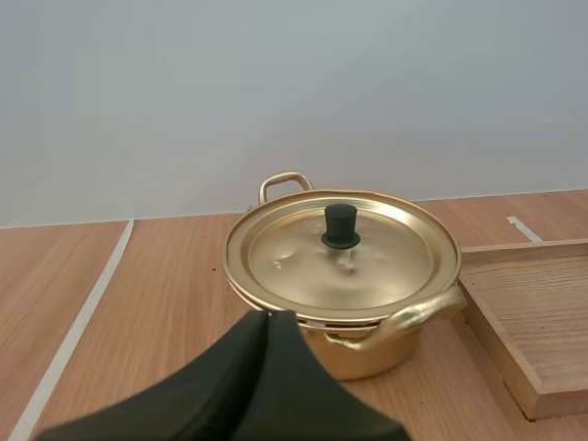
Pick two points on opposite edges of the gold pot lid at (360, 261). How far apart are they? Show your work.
True span: about 16.5 cm
Opposite edges: (231, 229), (451, 284)
Apparent span = sqrt((451 - 231)^2 + (284 - 229)^2) = 227 px
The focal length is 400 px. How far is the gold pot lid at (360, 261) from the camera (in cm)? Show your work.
Distance = focal length * true span / apparent span = 400 * 16.5 / 227 = 29.1 cm
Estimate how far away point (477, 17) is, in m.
0.408
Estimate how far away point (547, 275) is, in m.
0.359
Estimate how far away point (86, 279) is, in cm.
37.7
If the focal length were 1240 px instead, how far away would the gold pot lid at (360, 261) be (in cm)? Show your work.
Distance = focal length * true span / apparent span = 1240 * 16.5 / 227 = 90.1 cm
